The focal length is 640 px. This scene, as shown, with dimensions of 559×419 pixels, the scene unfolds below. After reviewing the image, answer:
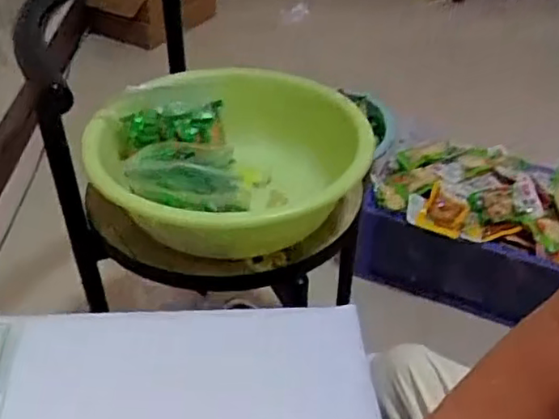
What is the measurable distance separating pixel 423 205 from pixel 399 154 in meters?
0.162

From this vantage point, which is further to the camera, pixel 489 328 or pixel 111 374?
pixel 489 328

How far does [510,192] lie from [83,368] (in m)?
0.901

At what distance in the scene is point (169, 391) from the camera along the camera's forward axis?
554 mm

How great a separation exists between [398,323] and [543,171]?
1.418 feet

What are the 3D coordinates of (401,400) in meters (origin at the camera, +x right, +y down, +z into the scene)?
(0.122, 0.191, 0.632)

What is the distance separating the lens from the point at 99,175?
0.711 m

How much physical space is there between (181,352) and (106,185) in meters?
0.216

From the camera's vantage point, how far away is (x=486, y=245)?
1.144 m

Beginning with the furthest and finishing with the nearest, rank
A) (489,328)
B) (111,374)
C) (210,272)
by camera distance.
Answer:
(489,328) → (210,272) → (111,374)

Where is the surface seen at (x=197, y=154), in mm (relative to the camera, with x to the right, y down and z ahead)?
(-95, -65, 749)

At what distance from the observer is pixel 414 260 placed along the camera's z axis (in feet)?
4.211

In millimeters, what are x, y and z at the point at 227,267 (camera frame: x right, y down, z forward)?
(-60, 67, 744)

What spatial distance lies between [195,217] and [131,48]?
5.184 ft

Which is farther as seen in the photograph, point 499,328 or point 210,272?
point 499,328

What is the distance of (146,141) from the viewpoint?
2.660 ft

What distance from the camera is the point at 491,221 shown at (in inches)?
45.68

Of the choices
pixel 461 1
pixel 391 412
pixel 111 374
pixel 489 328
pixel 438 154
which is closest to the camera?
pixel 111 374

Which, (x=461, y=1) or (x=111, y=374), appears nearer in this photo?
(x=111, y=374)

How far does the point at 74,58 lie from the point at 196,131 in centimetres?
136.0

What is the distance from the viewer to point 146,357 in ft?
1.887

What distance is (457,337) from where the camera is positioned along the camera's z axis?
1.156m

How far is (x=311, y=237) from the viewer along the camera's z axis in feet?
2.544
